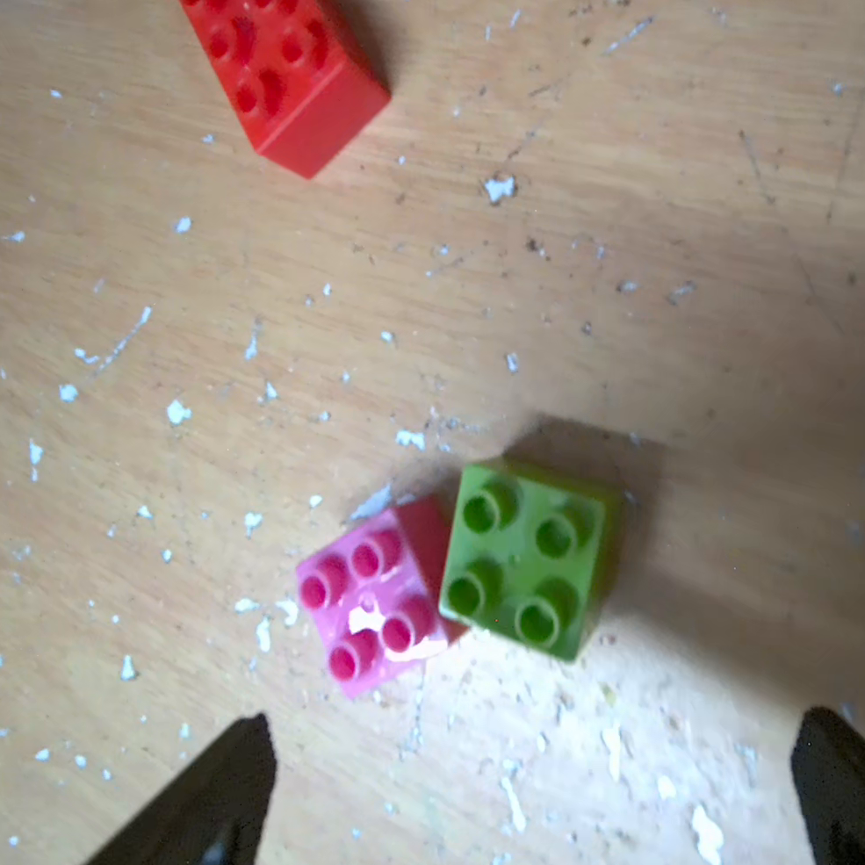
1. If the green brick @ 534,540 were pushed sideways until it fit snugly against the small square pink plastic brick @ 370,584, which way would it travel in the photo, right or left?
A: left B: right
A
2. Which direction, right or left as seen in the image, should the green brick @ 534,540 be nudged to get it farther from the small square pink plastic brick @ 370,584?
A: left B: right
B
